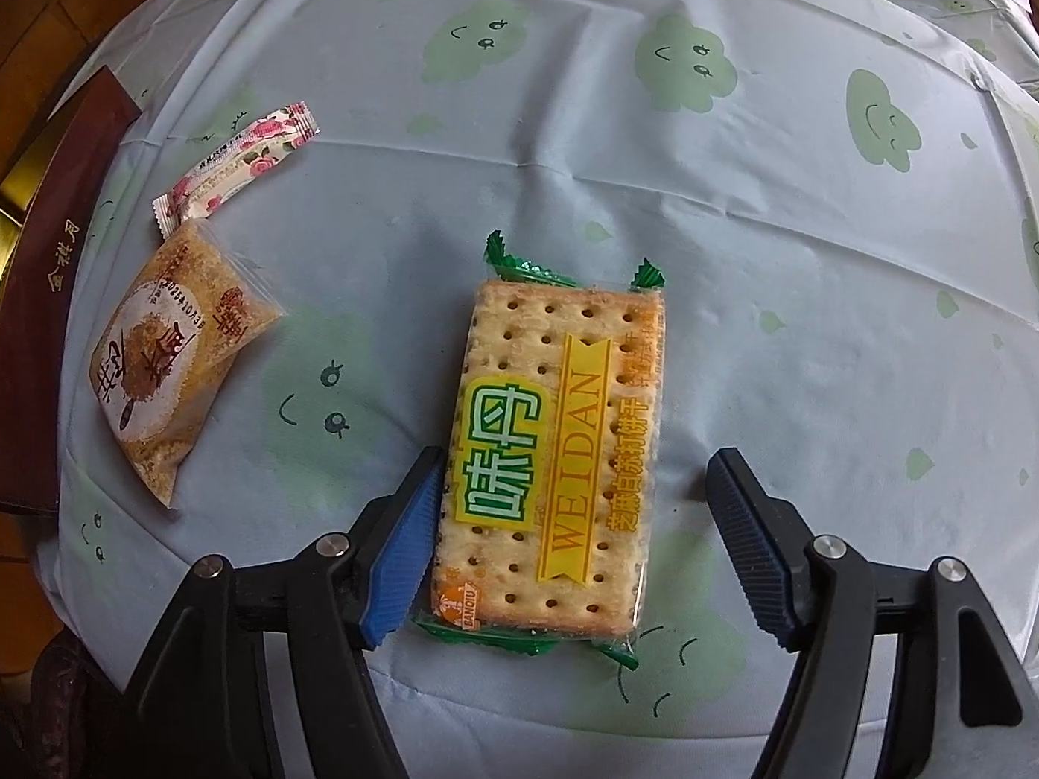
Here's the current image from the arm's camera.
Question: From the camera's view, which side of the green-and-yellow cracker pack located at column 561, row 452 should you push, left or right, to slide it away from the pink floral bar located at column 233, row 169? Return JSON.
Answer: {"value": "left"}

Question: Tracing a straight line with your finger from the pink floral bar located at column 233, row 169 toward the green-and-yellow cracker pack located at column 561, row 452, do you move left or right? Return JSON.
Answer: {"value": "right"}

